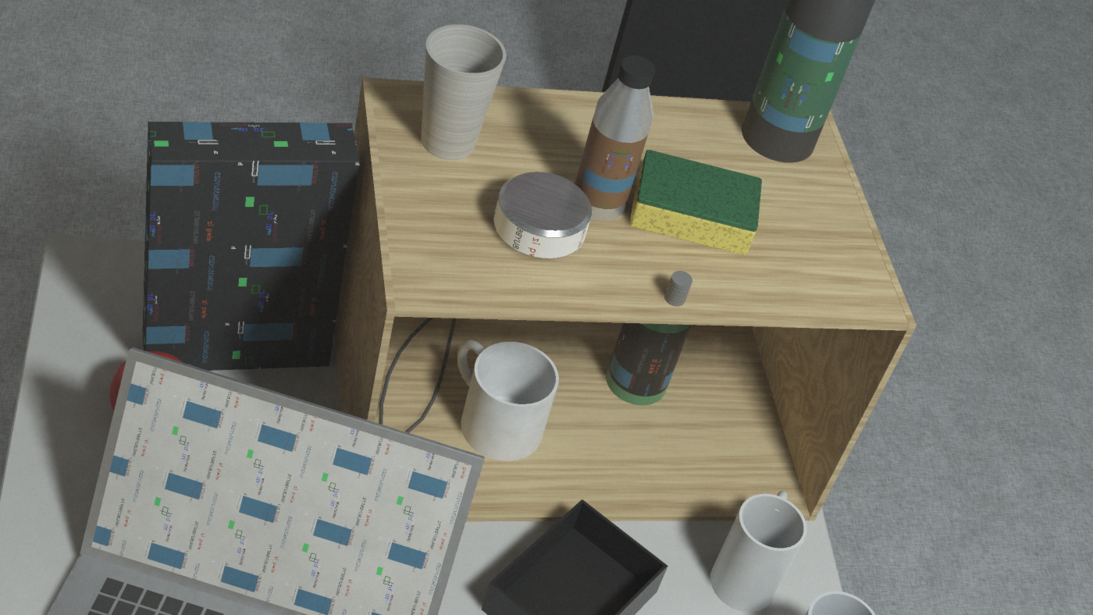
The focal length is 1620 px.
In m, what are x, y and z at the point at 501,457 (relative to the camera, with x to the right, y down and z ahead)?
(-0.046, 0.154, 1.657)

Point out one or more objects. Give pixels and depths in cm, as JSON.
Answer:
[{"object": "sponge", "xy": [696, 202], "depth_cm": 148.6}, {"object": "mug", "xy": [510, 383], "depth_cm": 170.0}]

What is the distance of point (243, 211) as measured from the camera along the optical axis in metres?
1.522

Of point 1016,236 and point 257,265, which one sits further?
point 1016,236

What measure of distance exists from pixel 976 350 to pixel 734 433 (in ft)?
4.288

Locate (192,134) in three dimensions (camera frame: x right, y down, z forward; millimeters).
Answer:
(-325, -159, 1488)

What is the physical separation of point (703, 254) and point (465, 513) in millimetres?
321

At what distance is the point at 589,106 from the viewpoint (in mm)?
1612

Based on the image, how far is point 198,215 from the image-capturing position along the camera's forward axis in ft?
4.964

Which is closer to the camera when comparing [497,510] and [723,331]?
[497,510]

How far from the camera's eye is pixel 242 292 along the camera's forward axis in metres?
1.601

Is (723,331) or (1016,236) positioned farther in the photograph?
(1016,236)

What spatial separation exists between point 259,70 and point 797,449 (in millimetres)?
1681

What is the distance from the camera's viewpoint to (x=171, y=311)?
5.249 feet

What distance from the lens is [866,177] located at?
320.8 cm

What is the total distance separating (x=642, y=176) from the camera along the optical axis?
1.496 meters

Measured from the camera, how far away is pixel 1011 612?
252.3 cm

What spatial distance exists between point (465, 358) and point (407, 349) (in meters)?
0.083
